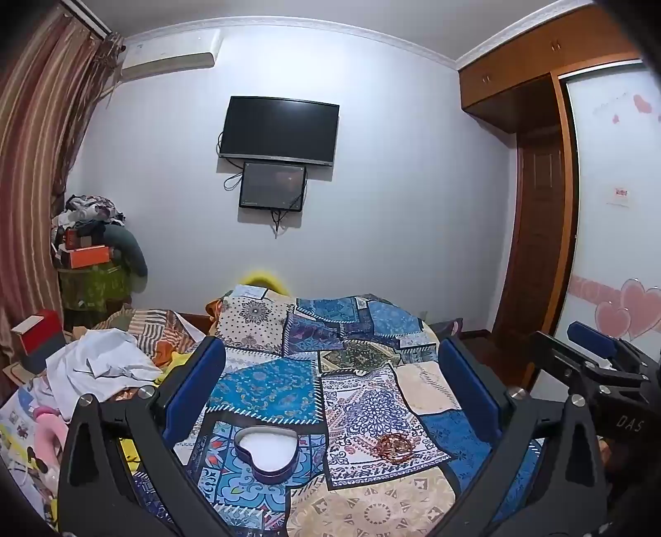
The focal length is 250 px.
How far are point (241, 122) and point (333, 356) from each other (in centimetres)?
147.1

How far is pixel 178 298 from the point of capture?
1564 mm

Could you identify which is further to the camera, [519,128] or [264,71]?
[519,128]

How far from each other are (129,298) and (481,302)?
2992mm

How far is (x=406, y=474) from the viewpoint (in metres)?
0.235

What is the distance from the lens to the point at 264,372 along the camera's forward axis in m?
0.521

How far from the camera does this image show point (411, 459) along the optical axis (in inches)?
10.61

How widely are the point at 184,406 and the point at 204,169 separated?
1.718 meters

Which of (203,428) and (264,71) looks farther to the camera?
(264,71)

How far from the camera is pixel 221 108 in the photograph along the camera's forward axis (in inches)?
53.90

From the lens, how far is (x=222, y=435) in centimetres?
31.9

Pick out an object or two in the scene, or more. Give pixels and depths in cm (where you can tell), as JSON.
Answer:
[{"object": "TV", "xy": [279, 130], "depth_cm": 141.8}, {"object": "patchwork bedspread", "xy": [372, 512]}, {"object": "dark purple heart-shaped box", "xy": [269, 452], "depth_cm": 29.2}, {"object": "wardrobe", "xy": [537, 206], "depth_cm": 156.5}]

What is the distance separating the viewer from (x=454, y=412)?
0.382 m

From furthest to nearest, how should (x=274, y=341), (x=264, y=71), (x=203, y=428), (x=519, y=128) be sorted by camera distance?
1. (x=519, y=128)
2. (x=264, y=71)
3. (x=274, y=341)
4. (x=203, y=428)

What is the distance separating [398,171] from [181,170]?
1.507 m

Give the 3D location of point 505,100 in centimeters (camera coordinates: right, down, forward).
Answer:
(129.4, -123.4, 125.3)

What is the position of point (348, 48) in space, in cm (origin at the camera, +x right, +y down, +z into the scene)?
(13.0, -168.1, 141.4)

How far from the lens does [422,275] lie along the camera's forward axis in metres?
1.876
